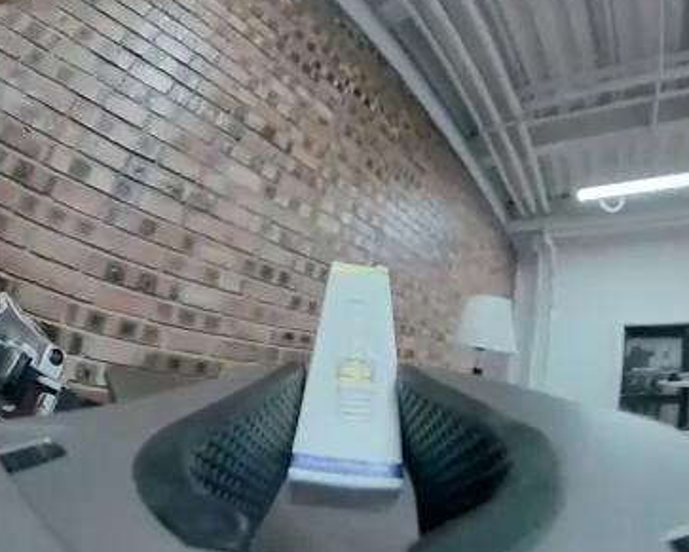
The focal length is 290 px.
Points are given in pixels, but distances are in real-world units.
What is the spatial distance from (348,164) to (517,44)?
171.7 centimetres

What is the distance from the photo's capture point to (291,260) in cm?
92.3

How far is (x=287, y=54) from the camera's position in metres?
0.85

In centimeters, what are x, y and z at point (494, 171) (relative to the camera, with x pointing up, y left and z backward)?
(106.4, -160.6, -271.2)

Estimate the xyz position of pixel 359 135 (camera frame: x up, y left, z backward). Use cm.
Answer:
(61.1, -6.9, -115.4)

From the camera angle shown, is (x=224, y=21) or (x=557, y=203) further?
(x=557, y=203)

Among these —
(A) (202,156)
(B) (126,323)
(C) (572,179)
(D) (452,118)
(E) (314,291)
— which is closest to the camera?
(B) (126,323)

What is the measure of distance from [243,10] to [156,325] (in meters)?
1.04

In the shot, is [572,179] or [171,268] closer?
[171,268]

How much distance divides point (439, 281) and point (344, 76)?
1274mm

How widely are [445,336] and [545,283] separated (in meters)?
2.35

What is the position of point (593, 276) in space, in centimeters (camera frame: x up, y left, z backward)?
(-11.2, -306.8, -294.8)

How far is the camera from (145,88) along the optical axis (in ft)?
1.78

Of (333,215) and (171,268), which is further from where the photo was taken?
(333,215)

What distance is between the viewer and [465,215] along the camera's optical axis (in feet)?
6.97

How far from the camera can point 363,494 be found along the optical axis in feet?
0.30

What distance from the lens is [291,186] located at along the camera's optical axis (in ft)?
2.97

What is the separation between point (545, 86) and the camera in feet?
5.52

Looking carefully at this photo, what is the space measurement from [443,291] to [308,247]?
3.689 feet

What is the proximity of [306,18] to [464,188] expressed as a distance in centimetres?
170.7

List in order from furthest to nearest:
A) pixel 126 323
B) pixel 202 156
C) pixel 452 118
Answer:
pixel 452 118, pixel 202 156, pixel 126 323

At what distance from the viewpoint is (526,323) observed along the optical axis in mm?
3382

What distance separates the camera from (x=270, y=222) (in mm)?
858
